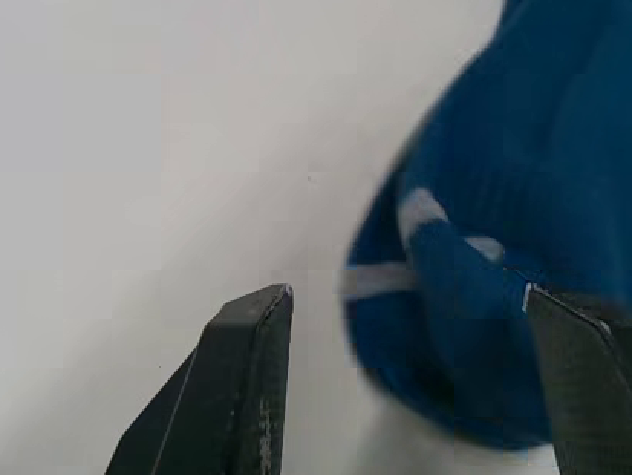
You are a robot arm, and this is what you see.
Operator: Quick one: depth of the surface at <554, 273>? Roughly is fine. Don't use digits.
Robot: one hundred thirty-six millimetres
Operator: Does the camera see the surface at <551, 189> at a greater distance than the surface at <433, 247>?
Robot: yes
Operator: I'd like the distance from the camera to the surface at <309, 229>. Roughly is fine. Don't use digits.
Robot: one hundred fifty-eight millimetres
Operator: How far off is the surface at <401, 304> from whoever took this picture? Roughly is fine. Don't use digits.
Robot: one hundred forty-eight millimetres
Operator: I'd like to know the distance between the surface at <401, 304> and the surface at <309, 229>. Roughly is fine. Don't use digits.
Robot: thirty-one millimetres
Operator: depth of the surface at <424, 389>
Roughly is fine. Don't use digits.
Robot: one hundred thirty-seven millimetres
Operator: From this vantage point, how far off is the surface at <355, 322>? Roughly is fine. Don't use digits.
Robot: one hundred forty-five millimetres
